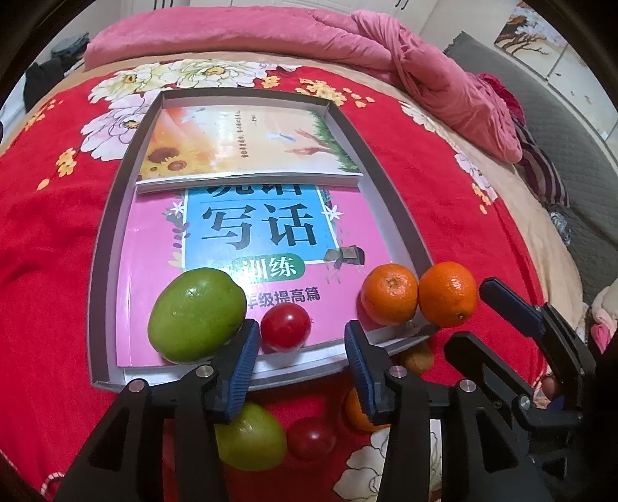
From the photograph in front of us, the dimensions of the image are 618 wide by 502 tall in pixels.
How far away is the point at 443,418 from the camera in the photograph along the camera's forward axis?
61mm

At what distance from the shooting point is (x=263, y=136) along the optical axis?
215mm

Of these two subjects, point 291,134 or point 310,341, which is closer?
point 310,341

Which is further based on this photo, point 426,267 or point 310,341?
point 426,267

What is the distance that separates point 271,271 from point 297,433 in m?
0.10

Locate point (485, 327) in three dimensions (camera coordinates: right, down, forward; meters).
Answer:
(0.189, 0.066, 0.190)

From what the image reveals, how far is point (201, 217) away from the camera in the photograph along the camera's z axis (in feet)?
0.53

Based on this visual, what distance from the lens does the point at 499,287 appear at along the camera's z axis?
0.11 meters

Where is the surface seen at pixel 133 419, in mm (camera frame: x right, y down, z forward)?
(-51, 46, 46)

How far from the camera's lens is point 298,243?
0.17m

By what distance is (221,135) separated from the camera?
0.20 m

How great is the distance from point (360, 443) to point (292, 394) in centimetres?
6.2

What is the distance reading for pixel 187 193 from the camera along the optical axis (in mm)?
166

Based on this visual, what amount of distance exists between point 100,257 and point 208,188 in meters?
0.10

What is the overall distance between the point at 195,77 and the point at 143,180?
257 mm

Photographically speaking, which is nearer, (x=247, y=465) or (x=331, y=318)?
(x=247, y=465)

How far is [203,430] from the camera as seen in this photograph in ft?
0.16

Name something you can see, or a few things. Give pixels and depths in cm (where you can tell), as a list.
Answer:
- box (101, 247): 10.3 cm
- pink book (247, 247): 16.1 cm
- red blanket (46, 247)
- small red fruit (286, 326): 12.0 cm
